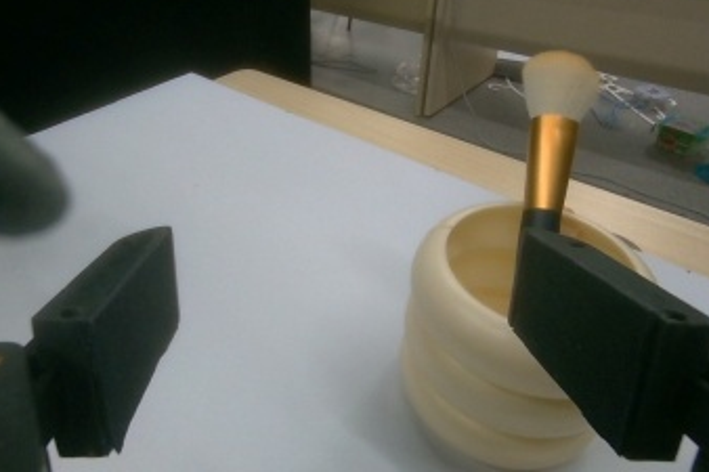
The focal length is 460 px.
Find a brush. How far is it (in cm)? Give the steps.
Position in the image: (559, 76)
Endpoints: (561, 51), (561, 217)
Size in pixels = 217 - 51 = 166 px
True size ≈ 7.8 cm
Depth = focal length * true size / size in pixels = 460 * 7.8 / 166 = 21.6 cm
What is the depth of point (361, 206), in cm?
39.6
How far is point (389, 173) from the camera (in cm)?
43.3
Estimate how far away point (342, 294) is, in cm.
32.2
